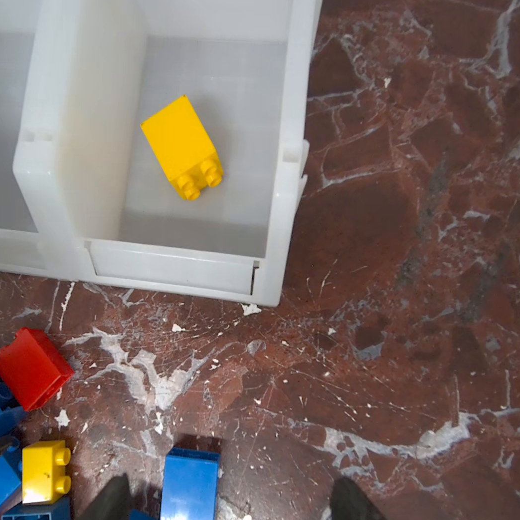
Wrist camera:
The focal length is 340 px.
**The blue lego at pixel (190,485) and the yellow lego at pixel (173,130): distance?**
approximately 19.4 centimetres

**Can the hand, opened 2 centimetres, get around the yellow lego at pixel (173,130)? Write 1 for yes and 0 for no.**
0

